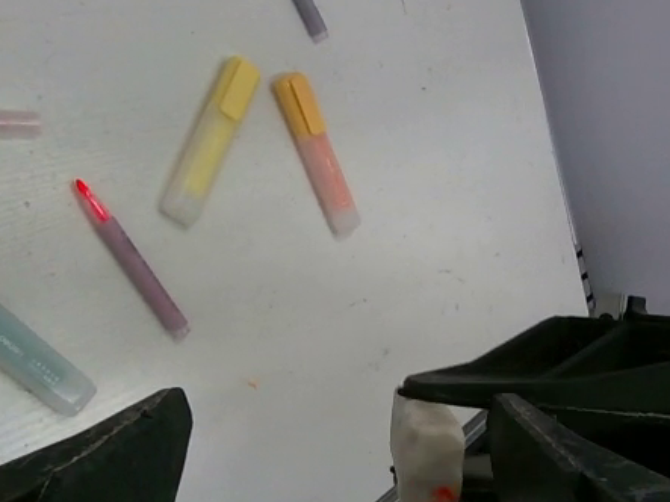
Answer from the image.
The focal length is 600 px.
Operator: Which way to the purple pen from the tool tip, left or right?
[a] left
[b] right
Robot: [a] left
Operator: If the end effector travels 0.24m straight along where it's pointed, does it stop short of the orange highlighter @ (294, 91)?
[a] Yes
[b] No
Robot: [a] Yes
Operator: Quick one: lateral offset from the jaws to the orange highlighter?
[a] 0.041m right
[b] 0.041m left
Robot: [b] 0.041m left
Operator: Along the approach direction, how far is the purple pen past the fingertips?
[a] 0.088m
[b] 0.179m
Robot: [b] 0.179m
